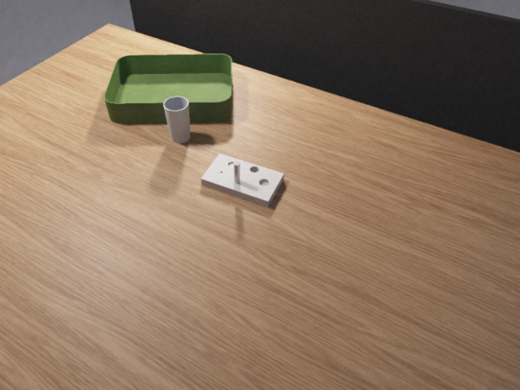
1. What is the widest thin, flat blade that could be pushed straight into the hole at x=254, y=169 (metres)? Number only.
0.019
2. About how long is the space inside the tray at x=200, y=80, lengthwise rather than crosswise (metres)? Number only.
0.297
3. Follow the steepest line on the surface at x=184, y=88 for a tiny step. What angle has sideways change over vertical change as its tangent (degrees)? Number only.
90
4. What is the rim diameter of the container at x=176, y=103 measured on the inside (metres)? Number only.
0.051
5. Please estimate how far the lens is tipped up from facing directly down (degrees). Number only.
43
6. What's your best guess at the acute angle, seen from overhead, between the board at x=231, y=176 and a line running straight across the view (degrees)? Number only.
23
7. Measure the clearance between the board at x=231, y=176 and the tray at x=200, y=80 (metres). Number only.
0.128
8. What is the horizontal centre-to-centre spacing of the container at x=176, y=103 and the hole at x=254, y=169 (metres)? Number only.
0.211
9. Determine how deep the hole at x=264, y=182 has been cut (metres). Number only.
0.007
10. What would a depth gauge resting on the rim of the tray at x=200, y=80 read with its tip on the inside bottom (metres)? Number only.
0.057
